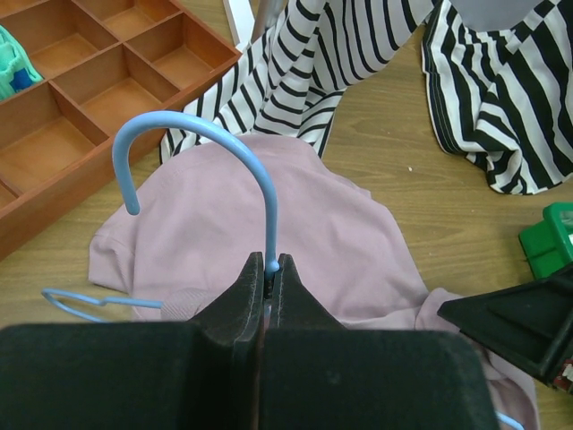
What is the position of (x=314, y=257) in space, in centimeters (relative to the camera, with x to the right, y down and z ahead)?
(2.6, 3.8, 35.4)

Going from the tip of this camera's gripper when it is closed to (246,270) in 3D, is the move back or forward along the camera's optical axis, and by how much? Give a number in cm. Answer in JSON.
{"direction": "back", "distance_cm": 2.6}

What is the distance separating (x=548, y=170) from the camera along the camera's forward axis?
0.478 m

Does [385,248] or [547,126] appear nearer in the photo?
[385,248]

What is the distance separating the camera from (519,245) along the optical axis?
440 millimetres

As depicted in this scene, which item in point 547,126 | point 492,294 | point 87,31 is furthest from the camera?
point 547,126

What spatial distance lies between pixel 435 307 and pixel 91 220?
336mm

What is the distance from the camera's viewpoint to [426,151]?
0.466 metres

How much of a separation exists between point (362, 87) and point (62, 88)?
35.9 cm

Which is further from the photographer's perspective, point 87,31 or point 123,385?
point 87,31

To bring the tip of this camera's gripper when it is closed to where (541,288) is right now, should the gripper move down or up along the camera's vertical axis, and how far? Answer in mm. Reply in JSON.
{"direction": "down", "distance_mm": 30}

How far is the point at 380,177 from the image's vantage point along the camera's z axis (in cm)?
42.7

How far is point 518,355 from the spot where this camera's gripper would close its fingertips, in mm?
195

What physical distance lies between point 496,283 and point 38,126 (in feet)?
1.700

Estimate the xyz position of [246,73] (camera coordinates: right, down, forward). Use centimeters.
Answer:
(-4.6, -15.7, 37.7)

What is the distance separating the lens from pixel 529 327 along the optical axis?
0.772 ft

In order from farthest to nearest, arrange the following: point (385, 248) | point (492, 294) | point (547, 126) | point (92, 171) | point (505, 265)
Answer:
point (547, 126) → point (505, 265) → point (385, 248) → point (92, 171) → point (492, 294)

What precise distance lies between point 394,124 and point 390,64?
0.117 meters

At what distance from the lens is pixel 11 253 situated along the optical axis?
0.293 metres

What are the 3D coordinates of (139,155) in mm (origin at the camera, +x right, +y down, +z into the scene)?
(-150, -64, 350)

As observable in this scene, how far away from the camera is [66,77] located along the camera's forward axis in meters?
0.326

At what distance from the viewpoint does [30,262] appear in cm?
29.4

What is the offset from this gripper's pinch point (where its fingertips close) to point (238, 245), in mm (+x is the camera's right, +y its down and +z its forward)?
(-42, 6, 191)

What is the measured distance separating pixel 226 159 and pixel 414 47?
0.402 m

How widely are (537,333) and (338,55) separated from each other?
266mm

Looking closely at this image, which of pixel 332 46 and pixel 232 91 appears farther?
pixel 232 91

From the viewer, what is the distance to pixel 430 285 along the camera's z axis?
38.3 centimetres
